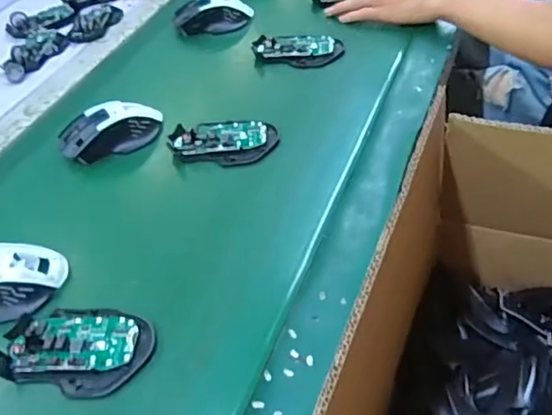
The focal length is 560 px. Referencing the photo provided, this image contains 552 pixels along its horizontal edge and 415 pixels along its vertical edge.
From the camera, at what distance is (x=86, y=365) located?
414 millimetres

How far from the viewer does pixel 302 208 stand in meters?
0.533

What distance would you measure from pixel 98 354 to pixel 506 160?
377 mm

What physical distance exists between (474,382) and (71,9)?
31.86 inches

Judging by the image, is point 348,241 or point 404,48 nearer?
point 348,241

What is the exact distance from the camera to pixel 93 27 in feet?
2.705

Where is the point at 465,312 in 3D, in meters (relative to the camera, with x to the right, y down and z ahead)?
(0.203, 0.112, 0.595)

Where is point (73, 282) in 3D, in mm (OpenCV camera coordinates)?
(-176, 65, 482)

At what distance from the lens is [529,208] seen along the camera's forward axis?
1.776 ft

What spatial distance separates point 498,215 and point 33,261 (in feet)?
1.481

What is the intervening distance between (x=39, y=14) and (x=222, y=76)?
37.2 cm

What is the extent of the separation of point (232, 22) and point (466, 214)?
42.8 cm

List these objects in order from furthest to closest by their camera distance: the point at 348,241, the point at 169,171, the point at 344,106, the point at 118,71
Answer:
the point at 118,71 → the point at 344,106 → the point at 169,171 → the point at 348,241

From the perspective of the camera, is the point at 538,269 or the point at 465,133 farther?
the point at 538,269

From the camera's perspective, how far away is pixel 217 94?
2.253 feet

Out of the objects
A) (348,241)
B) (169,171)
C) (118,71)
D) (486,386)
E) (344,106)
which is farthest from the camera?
(118,71)

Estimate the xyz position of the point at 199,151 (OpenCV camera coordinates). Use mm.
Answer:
(-80, -59, 581)

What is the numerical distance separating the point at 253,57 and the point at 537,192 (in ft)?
1.297

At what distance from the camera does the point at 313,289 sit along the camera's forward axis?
450mm

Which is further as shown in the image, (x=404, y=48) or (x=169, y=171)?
(x=404, y=48)

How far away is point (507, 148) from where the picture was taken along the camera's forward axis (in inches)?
18.83

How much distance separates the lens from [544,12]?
622 mm

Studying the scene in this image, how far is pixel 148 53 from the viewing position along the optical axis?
769 mm
